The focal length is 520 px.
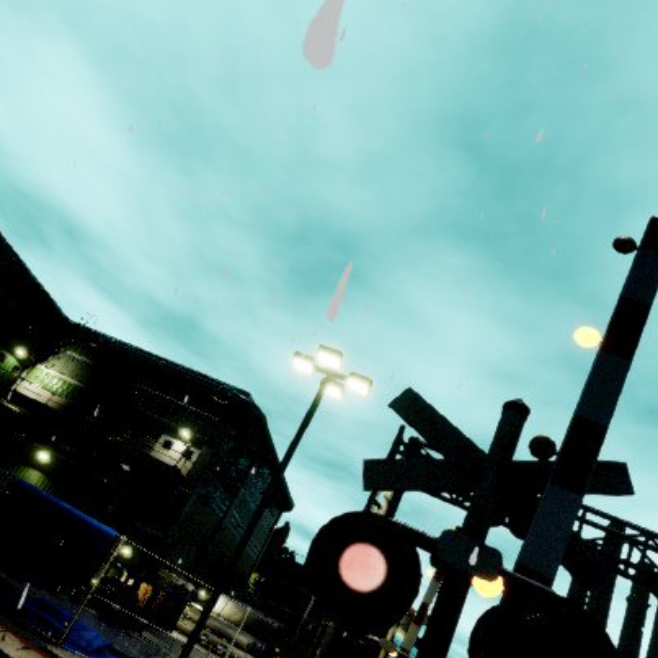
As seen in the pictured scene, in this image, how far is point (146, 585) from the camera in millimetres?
24712

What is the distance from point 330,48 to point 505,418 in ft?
13.4

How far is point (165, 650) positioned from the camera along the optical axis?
21626 mm

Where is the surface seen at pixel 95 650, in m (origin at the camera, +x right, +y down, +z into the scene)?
(-6.68, 9.25, 13.30)

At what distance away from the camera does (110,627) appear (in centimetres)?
1941

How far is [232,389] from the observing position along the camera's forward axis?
109ft

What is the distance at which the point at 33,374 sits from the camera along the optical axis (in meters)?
35.8

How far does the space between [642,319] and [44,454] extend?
25.6 meters

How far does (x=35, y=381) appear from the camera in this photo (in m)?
35.5

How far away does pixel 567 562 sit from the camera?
3734 millimetres

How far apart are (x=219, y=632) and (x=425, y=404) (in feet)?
116

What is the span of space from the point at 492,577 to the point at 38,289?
3859 centimetres

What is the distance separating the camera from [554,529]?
371 centimetres

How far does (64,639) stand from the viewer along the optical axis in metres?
11.9

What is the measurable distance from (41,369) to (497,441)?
3821cm

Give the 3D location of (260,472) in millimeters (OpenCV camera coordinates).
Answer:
(-5889, 12360, 42404)

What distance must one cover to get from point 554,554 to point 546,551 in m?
0.05

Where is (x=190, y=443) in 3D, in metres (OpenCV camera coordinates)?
(-8.34, 6.98, 29.79)
